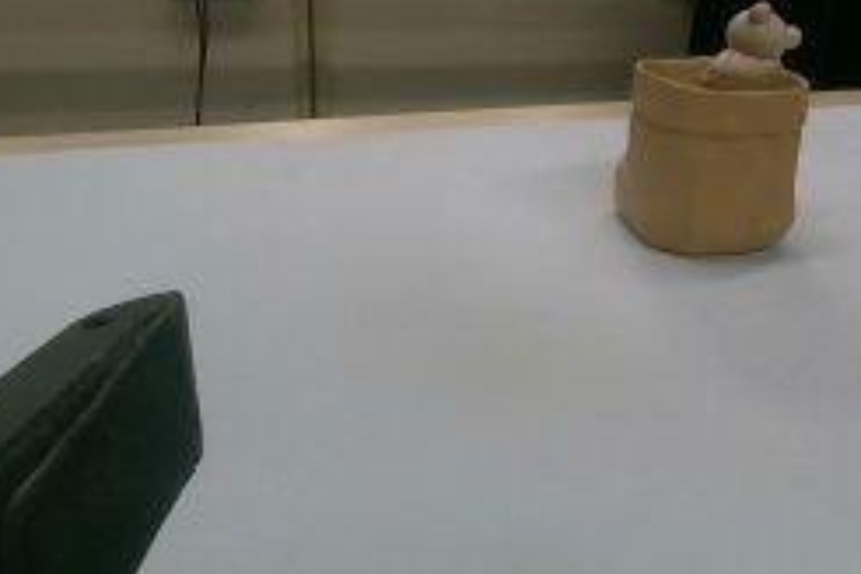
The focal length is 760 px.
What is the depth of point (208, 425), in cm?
23.3
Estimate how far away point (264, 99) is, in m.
1.537
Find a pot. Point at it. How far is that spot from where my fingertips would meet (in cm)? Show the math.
Where the fingertips would meet: pixel (534, 324), depth ≈ 11.4 cm
Pot: pixel (712, 155), depth ≈ 33.1 cm
Forward = object depth - fingertip depth = 33.1 - 11.4 = 21.7 cm
Right of the fingertips ≈ 9.6 cm
Down from the fingertips ≈ -5.9 cm
Distance = √(forward² + right² + down²) = √(21.7² + 9.6² + (-5.9)²) = 24.5 cm
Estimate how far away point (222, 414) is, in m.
0.237
